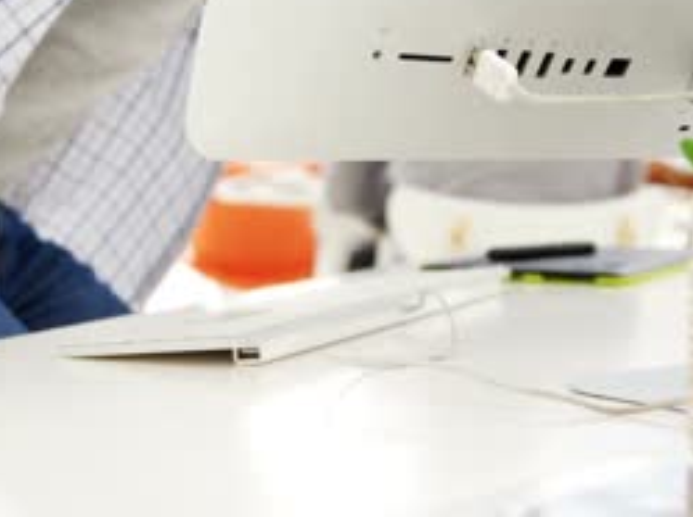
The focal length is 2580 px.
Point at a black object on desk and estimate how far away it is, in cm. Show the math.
Pixel: (516, 257)
Edge pixels: (424, 268), (594, 245)
Span in pixels = √((594 - 424)² + (268 - 245)²) = 172 px
Physical span ≈ 13.0 cm
Distance from the camera = focal length · physical span / span in pixels = 2580 · 13.0 / 172 = 195.0 cm
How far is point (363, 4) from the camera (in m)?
1.419
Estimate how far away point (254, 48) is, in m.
1.407
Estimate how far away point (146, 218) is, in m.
2.260
